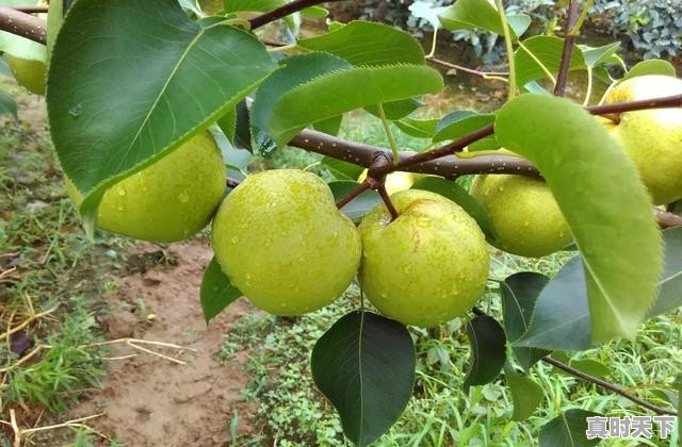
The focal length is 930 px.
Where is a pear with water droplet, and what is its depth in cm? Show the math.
Pixel: (164, 194)
Endpoints: (98, 226), (224, 166)
Size in pixels = √((224 − 98)² + (226 − 166)²) = 140 px
Actual size ≈ 7.5 cm
Distance = focal length × actual size / size in pixels = 930 × 7.5 / 140 = 49.8 cm
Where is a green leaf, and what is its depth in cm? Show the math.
Pixel: (591, 205)
Endpoints: (540, 95), (645, 316)
Size in pixels = √((645 − 540)² + (316 − 95)²) = 245 px
Actual size ≈ 10.8 cm
Distance = focal length × actual size / size in pixels = 930 × 10.8 / 245 = 41.0 cm
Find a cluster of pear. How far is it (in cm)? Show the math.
Pixel: (331, 250)
Endpoints: (212, 231), (487, 269)
Size in pixels = √((487 − 212)² + (269 − 231)²) = 278 px
Actual size ≈ 15.0 cm
Distance = focal length × actual size / size in pixels = 930 × 15.0 / 278 = 50.2 cm
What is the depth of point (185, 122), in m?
0.42
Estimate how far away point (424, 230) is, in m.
0.51
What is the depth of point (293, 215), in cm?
49.3
